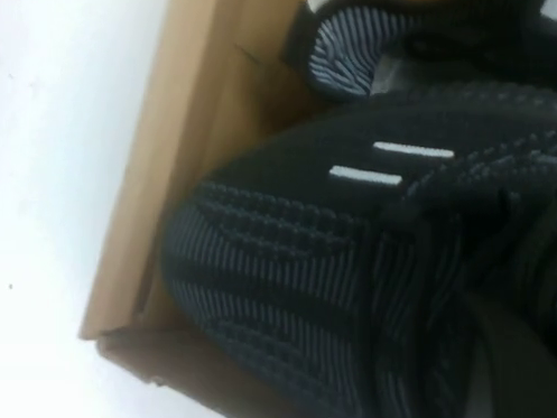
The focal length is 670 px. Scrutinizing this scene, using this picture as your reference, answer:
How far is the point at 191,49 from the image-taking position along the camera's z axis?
254 millimetres

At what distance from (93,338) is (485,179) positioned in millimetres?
154

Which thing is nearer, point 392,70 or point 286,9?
point 392,70

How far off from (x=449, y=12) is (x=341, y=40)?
3.7 cm

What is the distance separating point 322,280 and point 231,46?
5.42 inches

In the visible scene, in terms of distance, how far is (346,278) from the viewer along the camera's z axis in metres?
0.153

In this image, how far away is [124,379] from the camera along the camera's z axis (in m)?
0.410

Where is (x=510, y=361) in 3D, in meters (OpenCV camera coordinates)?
(0.030, 0.020, 0.090)

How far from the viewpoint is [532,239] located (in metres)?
0.125

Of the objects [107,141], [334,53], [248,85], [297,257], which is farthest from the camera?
[107,141]

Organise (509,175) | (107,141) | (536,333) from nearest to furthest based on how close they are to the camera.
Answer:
1. (536,333)
2. (509,175)
3. (107,141)

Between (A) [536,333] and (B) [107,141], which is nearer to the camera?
(A) [536,333]

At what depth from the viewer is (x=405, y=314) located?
13.7 cm

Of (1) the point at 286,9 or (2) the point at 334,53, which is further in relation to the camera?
(1) the point at 286,9

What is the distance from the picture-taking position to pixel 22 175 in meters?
0.494

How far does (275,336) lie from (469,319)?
66mm

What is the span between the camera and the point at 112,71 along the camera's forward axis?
460 mm

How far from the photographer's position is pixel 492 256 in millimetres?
130

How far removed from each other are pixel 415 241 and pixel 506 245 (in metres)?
0.020

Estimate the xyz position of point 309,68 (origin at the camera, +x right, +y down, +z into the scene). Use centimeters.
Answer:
(1.1, -4.9, 23.8)

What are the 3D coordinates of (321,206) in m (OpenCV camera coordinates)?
(0.010, -0.001, 0.166)

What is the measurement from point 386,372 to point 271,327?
0.129ft

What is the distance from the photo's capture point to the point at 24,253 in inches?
18.91
